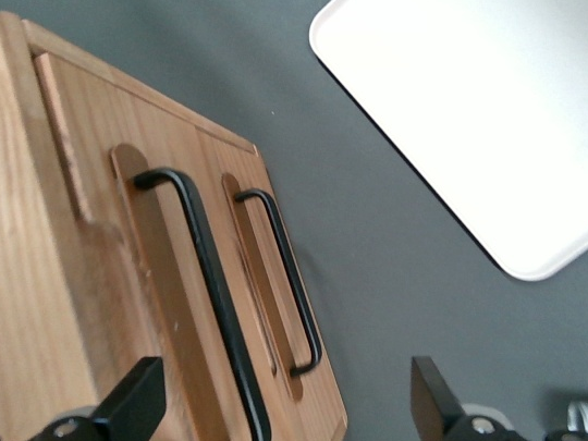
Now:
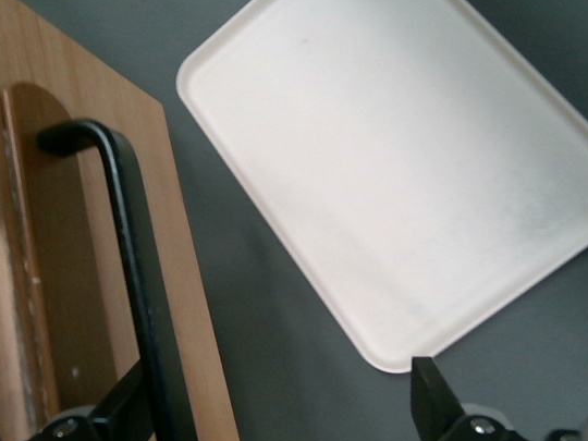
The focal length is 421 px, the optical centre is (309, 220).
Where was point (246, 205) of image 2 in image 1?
[383, 144]
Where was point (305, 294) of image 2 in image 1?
[442, 219]
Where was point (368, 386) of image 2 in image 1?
[502, 292]
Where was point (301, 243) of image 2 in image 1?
[436, 175]
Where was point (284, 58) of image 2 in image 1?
[412, 9]
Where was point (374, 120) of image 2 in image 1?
[500, 62]
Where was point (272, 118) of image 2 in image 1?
[403, 65]
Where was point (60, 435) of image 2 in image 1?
on the gripper
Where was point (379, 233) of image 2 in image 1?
[508, 162]
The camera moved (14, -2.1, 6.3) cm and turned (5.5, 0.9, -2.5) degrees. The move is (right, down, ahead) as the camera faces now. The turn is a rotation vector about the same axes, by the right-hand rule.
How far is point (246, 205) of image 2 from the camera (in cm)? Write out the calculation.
Same point in image 1: (383, 144)
Lens distortion: small
With the camera's turn undone = (383, 144) rotated by (-5.5, -0.9, 2.5) degrees = (378, 188)
Shift in x = 378 − 246 = 132 px
Pixels from centre = 378 − 309 = 69 px
Depth = (focal length × move right − pixels from centre × move ahead) / shift = (421 × 14 − 69 × 6.3) / 132 = (5894 − 434.7) / 132 = 5459.3 / 132 = 41.4 cm
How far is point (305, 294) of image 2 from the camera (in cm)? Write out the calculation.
Same point in image 1: (442, 219)
Lens distortion: small
With the camera's turn undone = (442, 219) rotated by (-5.5, -0.9, 2.5) degrees = (434, 265)
Shift in x = 434 − 305 = 129 px
Pixels from centre = 434 − 309 = 125 px
Depth = (focal length × move right − pixels from centre × move ahead) / shift = (421 × 14 − 125 × 6.3) / 129 = (5894 − 787.5) / 129 = 5106.5 / 129 = 39.6 cm
